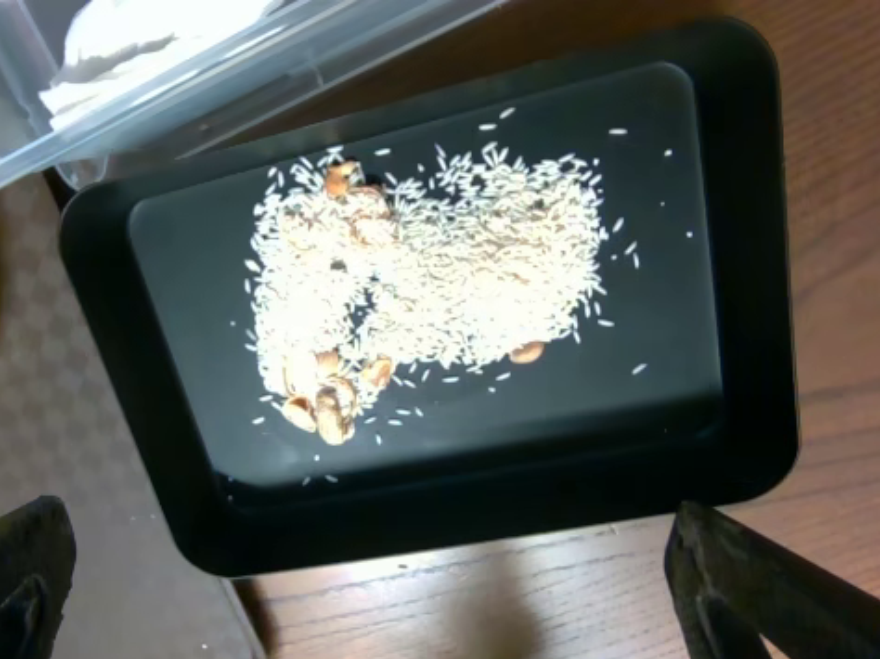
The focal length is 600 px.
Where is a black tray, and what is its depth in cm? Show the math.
Location: (739, 279)
Endpoints: (127, 421), (785, 243)
Size in pixels = √((785 - 127)² + (421 - 243)²) = 682 px
Physical size ≈ 27.5 cm
Depth = focal length × physical size / size in pixels = 600 × 27.5 / 682 = 24.2 cm
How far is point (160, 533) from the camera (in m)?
0.327
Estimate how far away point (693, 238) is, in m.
0.253
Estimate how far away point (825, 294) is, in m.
0.257
